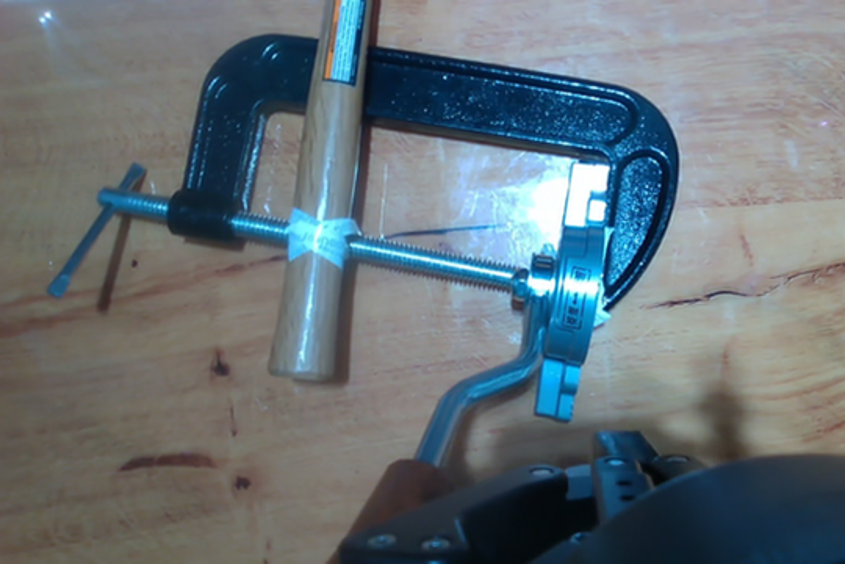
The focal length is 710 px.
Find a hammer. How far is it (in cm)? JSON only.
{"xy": [304, 351], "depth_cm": 38.9}
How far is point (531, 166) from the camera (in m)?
0.44
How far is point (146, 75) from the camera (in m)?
0.46
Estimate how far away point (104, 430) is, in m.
0.45
